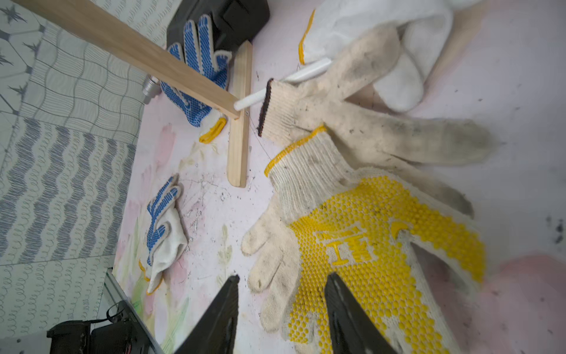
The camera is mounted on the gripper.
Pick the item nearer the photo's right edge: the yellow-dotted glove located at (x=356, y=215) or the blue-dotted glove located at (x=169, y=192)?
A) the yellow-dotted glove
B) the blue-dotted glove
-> A
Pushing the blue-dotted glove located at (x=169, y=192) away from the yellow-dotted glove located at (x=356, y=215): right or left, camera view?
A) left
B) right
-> A
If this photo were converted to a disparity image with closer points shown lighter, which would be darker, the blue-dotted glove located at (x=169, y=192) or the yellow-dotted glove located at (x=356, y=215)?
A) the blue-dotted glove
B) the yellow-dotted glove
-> A
